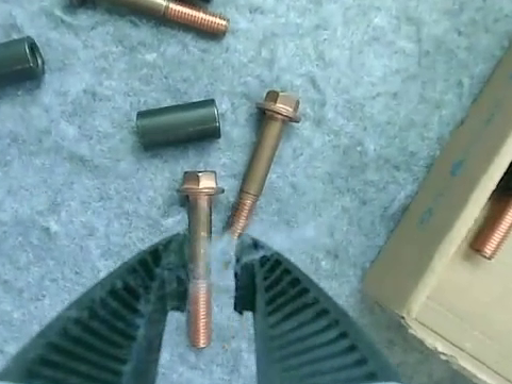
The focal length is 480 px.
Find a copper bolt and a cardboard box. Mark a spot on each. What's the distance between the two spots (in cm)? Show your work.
Copper bolt: pixel (198, 186), depth ≈ 19.9 cm
Cardboard box: pixel (484, 313), depth ≈ 21.2 cm
Gap across the image ≈ 13.7 cm
Depth gap = 21.2 − 19.9 = 1.3 cm
Straight-line distance = √(gap across the image² + depth gap²) = √(13.7² + 1.3²) = 13.8 cm
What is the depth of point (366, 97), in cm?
21.8
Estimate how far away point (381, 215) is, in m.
0.215
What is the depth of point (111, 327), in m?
0.094
